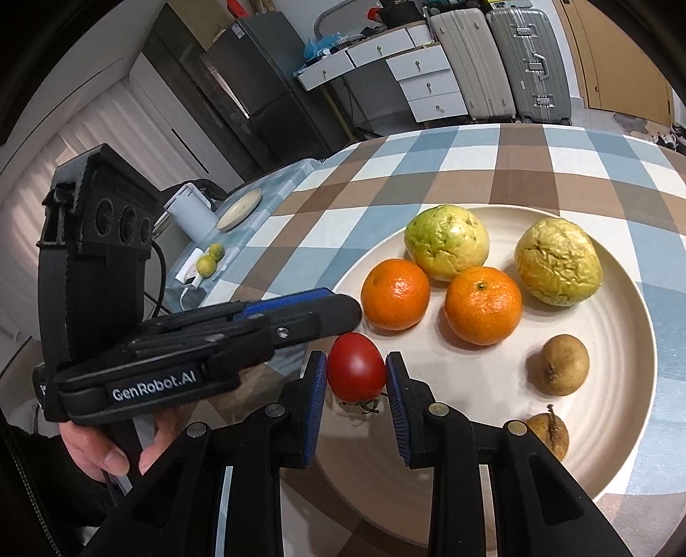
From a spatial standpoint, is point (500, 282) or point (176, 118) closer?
point (500, 282)

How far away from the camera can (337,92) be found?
1.639 metres

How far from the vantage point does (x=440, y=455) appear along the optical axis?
60 millimetres

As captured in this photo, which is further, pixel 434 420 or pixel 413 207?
pixel 413 207

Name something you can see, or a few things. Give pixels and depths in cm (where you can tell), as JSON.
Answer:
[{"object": "cream plate", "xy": [622, 300]}, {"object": "red tomato", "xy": [357, 372], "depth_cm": 11.5}, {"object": "small plate", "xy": [240, 208], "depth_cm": 79.1}, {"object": "white kettle", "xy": [188, 214], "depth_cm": 84.1}]

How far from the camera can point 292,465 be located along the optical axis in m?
0.063

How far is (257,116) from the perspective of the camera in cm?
169.8

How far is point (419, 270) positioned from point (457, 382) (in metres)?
0.066

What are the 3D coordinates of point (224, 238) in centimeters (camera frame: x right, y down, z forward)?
(-41.7, -18.5, 75.0)

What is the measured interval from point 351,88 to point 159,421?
234.0 cm

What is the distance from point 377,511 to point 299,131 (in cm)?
217.0

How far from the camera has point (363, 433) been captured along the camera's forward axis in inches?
5.12

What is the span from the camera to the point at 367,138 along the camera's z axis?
1.770 metres

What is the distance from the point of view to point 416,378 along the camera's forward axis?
0.140 meters

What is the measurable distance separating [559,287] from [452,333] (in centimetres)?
6.7

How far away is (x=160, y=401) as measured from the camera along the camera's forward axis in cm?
6.5

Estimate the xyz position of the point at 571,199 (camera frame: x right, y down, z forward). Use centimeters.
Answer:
(18.5, -8.3, 15.6)

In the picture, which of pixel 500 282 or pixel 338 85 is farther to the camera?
pixel 338 85
